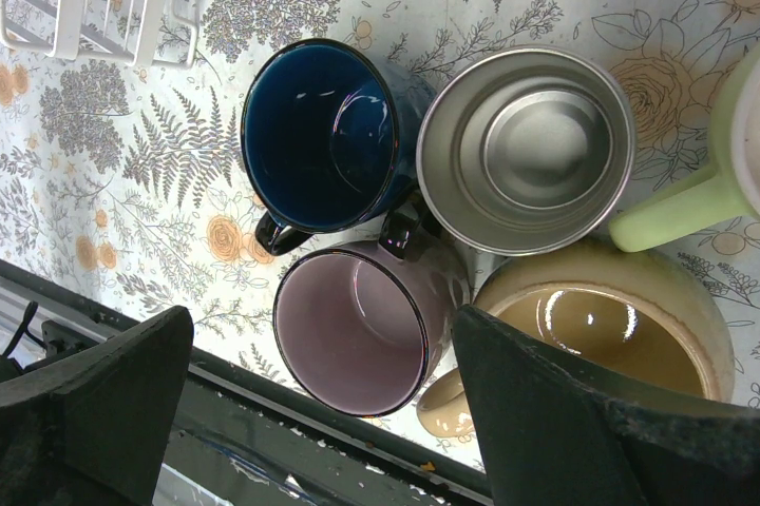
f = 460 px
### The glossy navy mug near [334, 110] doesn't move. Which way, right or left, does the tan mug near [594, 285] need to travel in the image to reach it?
left

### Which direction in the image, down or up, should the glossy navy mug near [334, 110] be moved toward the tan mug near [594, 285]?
down

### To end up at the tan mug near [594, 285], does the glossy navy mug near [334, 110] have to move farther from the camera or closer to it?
closer

